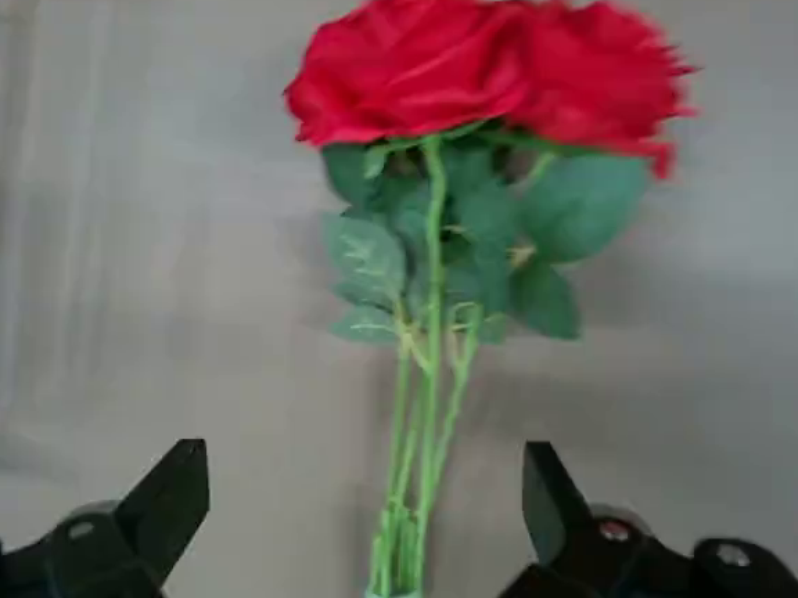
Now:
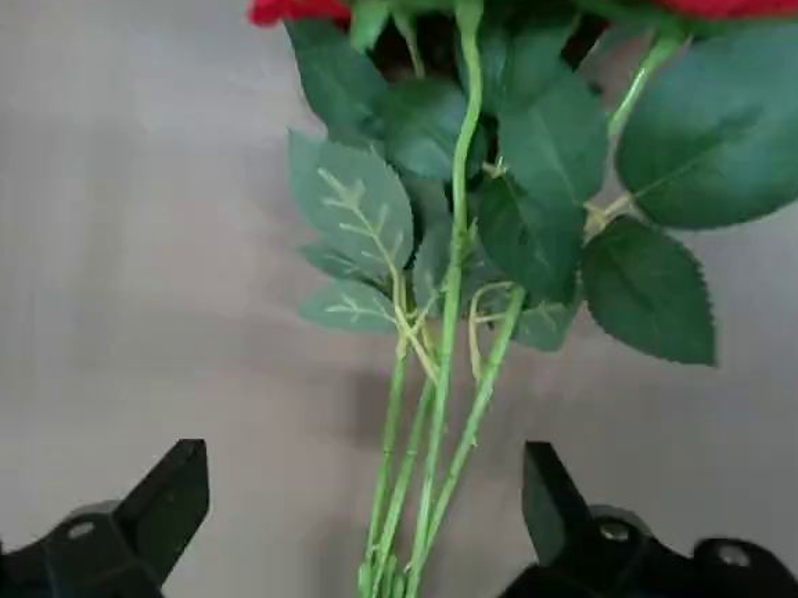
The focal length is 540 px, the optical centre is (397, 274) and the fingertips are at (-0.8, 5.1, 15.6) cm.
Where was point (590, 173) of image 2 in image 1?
[509, 232]
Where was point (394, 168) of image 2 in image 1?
[393, 230]
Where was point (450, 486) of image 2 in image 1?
[444, 443]
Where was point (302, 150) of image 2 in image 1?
[332, 222]
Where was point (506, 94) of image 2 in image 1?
[459, 184]
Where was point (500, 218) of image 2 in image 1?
[462, 259]
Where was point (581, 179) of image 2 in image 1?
[503, 233]
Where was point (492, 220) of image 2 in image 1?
[457, 260]
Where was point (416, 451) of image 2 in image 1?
[417, 426]
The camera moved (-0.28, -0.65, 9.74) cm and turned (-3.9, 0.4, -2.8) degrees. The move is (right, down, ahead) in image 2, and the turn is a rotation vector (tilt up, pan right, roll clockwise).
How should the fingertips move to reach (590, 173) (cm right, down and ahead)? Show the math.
Match in image 1: (509, 232)
Lens distortion: small
Corrected for the turn = (509, 232) rotated by (3.9, -0.4, 2.8) degrees = (509, 200)
Parallax in x = 509 - 590 = -81 px
Pixels from centre = 509 - 397 = 112 px
Depth = (focal length × move right - pixels from centre × move ahead) / parallax = (540 × (-0.28) - 112 × 9.74) / (-81) = (-151.2 - 1090.88) / (-81) = -1242.08 / (-81) = 15.3 cm
Right of the camera = (x - centre x) × depth / focal length = (590 - 397) × 15.3 / 540 = 5.5 cm
Down from the camera = (y - centre y) × depth / focal length = (173 - 274) × 15.3 / 540 = -2.9 cm
Offset = (right, down, depth) - fingertips = (5.5, -2.9, 15.3) - (-0.8, 5.1, 15.6) = (6.3, -8.0, -0.3) cm
If I closed now, would that point be between the fingertips? no
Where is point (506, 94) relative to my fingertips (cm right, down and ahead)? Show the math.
Match in image 1: (459, 184)
Lens distortion: small
Corrected for the turn = (459, 184) rotated by (3.9, -0.4, 2.8) degrees = (461, 149)
Parallax in y = 149 - 94 = 55 px
Pixels from centre = 149 - 274 = -125 px
Depth = (focal length × move down - pixels from centre × move ahead) / parallax = (540 × (-0.65) - (-125) × 9.74) / 55 = (-351 - (-1217.5)) / 55 = 866.5 / 55 = 15.8 cm
Right of the camera = (x - centre x) × depth / focal length = (506 - 397) × 15.8 / 540 = 3.2 cm
Down from the camera = (y - centre y) × depth / focal length = (94 - 274) × 15.8 / 540 = -5.3 cm
Offset = (right, down, depth) - fingertips = (3.2, -5.3, 15.8) - (-0.8, 5.1, 15.6) = (4.0, -10.4, 0.2) cm
If I closed now, would that point be between the fingertips? no
